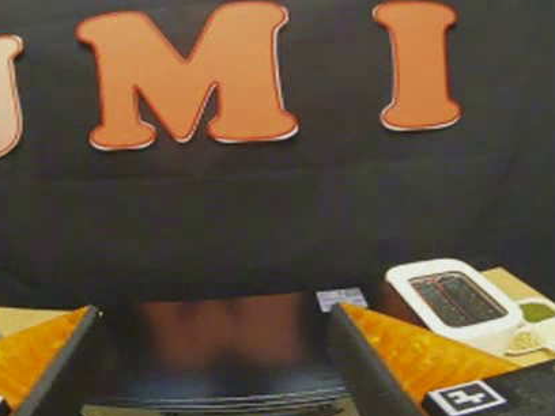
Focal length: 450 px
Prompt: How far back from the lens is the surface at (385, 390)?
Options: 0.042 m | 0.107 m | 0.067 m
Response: 0.107 m

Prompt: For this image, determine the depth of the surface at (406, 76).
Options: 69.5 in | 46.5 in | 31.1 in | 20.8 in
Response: 31.1 in

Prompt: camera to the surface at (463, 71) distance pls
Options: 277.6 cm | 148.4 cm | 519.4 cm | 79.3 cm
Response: 79.3 cm

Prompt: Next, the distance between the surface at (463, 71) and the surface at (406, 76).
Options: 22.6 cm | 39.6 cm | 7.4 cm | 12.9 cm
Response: 12.9 cm

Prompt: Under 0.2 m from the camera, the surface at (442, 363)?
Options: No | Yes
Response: Yes

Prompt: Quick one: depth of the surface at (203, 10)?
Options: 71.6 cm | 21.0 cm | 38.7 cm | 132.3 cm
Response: 71.6 cm

